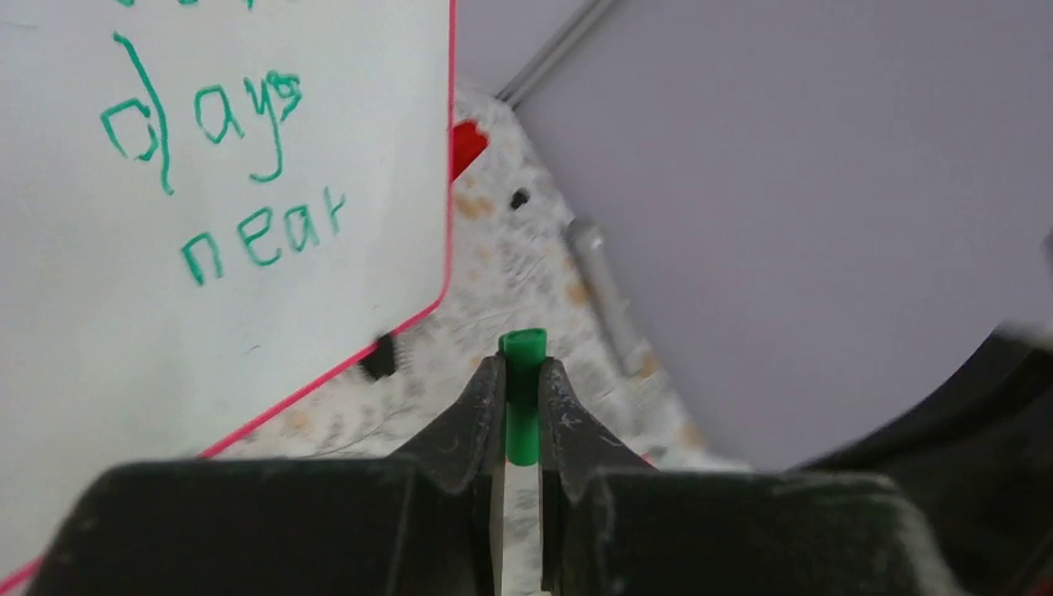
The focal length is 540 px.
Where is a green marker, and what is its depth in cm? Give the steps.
Position in the image: (520, 344)
Edges: (522, 330), (522, 465)
Apparent size = 465 - 330 = 135 px
Real size: about 3.4 cm
Depth = focal length * real size / apparent size = 540 * 3.4 / 135 = 13.6 cm
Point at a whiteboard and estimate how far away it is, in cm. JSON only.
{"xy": [225, 127], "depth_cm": 23.3}
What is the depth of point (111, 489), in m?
0.033
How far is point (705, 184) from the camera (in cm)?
72.1
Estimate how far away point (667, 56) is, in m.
0.740
